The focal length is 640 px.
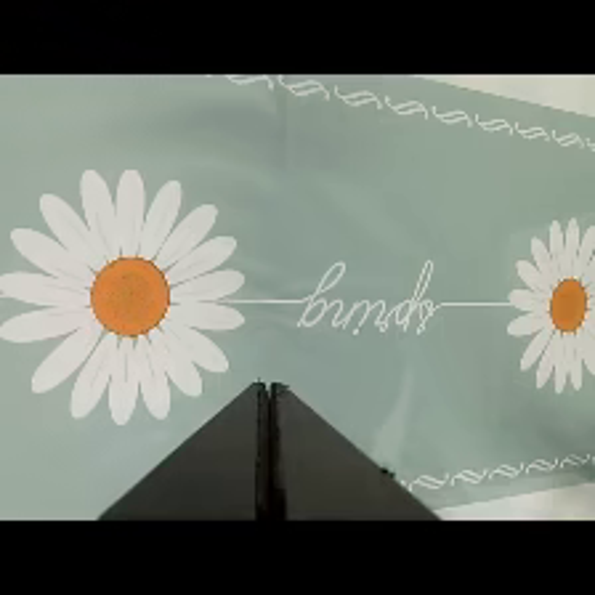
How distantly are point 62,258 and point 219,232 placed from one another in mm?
78

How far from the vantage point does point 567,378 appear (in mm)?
457

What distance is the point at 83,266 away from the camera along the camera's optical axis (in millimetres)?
295

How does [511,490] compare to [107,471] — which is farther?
[511,490]

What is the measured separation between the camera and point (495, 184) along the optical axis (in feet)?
1.346

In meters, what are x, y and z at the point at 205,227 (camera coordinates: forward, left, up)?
(0.321, 0.036, 0.041)

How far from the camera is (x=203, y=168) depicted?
0.318 meters

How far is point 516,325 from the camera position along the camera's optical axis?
42.9cm

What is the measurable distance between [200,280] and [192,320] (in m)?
0.021

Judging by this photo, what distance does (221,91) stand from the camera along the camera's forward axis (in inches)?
12.57

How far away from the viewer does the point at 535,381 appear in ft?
1.451

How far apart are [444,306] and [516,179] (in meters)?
0.101

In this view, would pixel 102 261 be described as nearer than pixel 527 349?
Yes

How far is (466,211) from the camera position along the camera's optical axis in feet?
1.314

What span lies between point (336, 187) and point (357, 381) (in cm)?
11.2

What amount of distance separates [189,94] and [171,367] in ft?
0.443

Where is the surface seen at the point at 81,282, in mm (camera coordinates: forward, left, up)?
(295, 91, 11)

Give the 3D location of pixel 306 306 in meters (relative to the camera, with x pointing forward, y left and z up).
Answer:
(0.352, -0.016, 0.000)

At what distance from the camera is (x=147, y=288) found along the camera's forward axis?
0.310 metres

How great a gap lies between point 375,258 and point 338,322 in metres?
0.044

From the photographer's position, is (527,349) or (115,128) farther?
(527,349)
